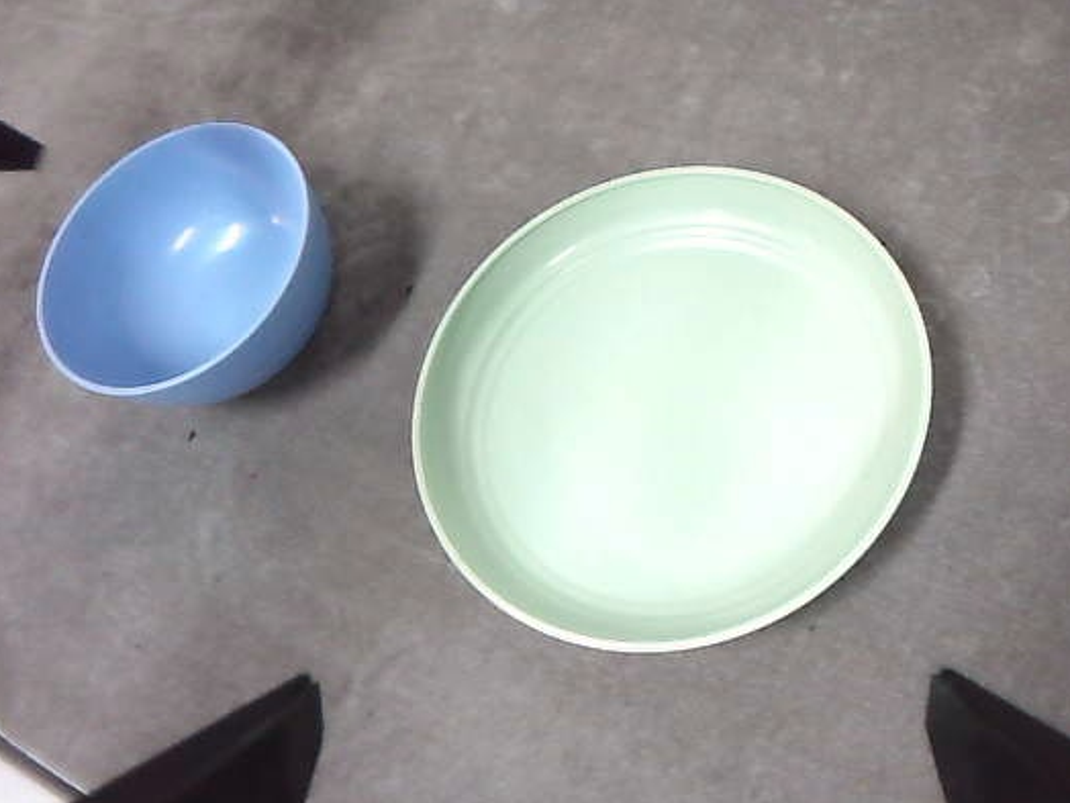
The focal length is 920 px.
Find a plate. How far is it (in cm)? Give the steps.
Location: (670, 403)
Edge pixels: (413, 409), (930, 409)
Span in the image = 930 - 413 = 517 px
Physical span ≈ 20.0 cm
Distance from the camera = focal length × physical span / span in the image = 920 × 20.0 / 517 = 35.6 cm
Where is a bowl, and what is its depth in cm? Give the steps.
Location: (182, 262)
Edge pixels: (43, 263), (331, 263)
Span in the image = 331 - 43 = 288 px
Physical span ≈ 13.2 cm
Distance from the camera = focal length × physical span / span in the image = 920 × 13.2 / 288 = 42.2 cm
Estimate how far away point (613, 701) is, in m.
0.339
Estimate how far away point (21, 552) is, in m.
0.434
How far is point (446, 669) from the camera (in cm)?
36.0
